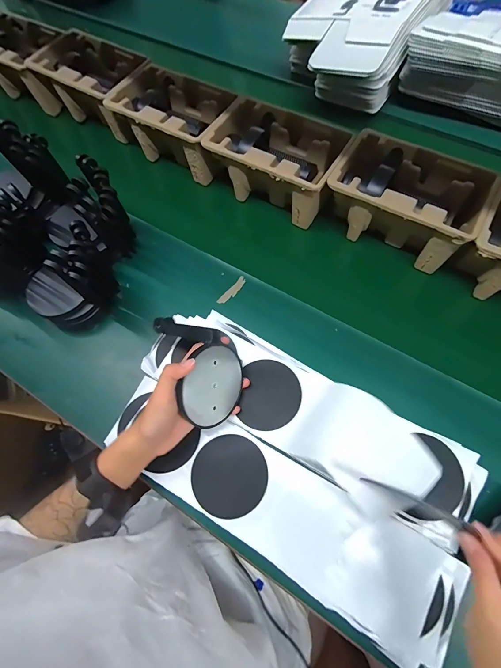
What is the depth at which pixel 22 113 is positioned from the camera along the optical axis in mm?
831

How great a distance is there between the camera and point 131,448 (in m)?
0.330

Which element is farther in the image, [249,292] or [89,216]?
[249,292]

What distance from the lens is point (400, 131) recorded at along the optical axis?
0.709 meters

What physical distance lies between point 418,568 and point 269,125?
675mm

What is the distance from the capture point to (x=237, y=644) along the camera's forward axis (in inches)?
10.37

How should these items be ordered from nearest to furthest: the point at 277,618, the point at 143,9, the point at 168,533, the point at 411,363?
the point at 168,533
the point at 277,618
the point at 411,363
the point at 143,9

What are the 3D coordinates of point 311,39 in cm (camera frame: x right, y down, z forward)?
(13.3, -64.2, 68.2)

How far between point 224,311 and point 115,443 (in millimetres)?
256

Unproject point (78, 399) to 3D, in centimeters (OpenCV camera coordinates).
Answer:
(-25.7, 9.7, 46.7)

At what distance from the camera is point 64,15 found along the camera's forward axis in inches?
39.72

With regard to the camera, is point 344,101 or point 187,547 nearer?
point 187,547

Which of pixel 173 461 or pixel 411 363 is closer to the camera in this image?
pixel 173 461

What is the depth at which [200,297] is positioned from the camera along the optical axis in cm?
52.2

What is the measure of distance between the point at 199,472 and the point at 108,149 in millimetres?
734

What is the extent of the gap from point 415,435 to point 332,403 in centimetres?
11.1

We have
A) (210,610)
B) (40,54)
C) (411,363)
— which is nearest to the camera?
(210,610)

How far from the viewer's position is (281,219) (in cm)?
63.1

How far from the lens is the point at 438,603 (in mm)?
335

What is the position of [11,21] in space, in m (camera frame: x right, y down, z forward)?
(-0.553, -0.723, 0.723)

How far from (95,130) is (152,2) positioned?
704mm

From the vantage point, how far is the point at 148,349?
48.8 centimetres

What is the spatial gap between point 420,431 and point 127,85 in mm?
792
